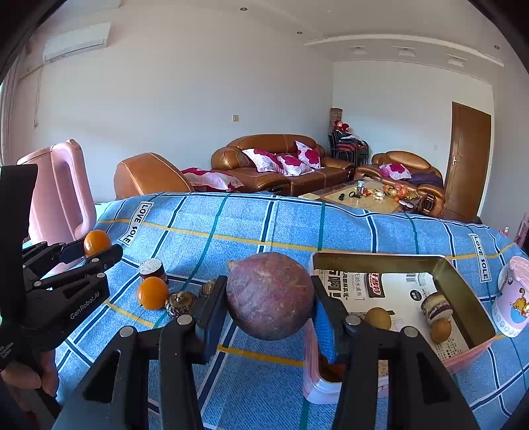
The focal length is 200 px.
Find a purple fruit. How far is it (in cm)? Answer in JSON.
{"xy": [268, 288], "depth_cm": 8.9}
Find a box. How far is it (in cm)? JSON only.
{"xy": [439, 266], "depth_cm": 20.3}
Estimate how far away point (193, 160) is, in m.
2.250
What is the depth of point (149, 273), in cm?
20.3
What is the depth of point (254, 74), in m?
2.320
